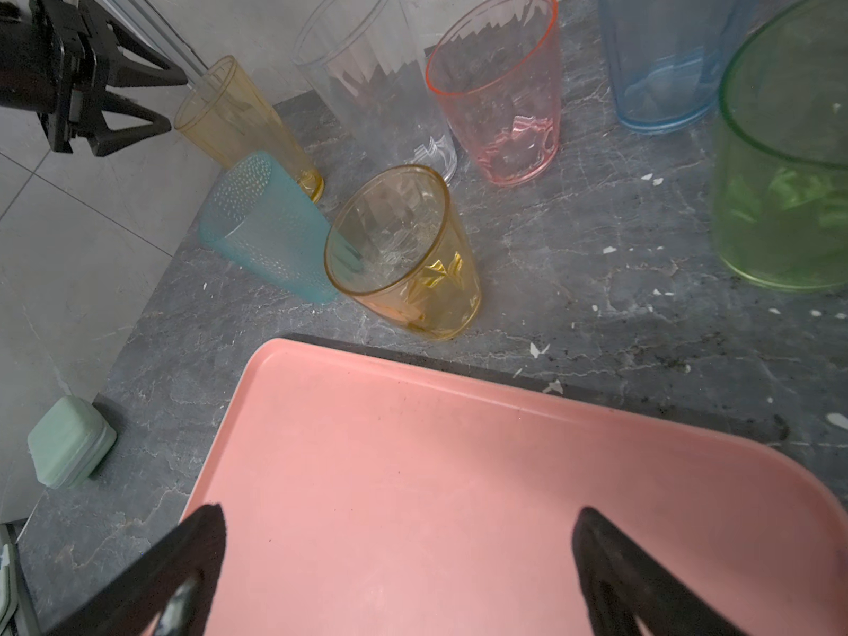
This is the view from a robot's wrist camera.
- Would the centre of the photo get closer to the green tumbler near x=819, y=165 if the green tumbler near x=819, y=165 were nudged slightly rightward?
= no
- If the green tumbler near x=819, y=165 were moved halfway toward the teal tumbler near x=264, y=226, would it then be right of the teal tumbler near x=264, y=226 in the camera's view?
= yes
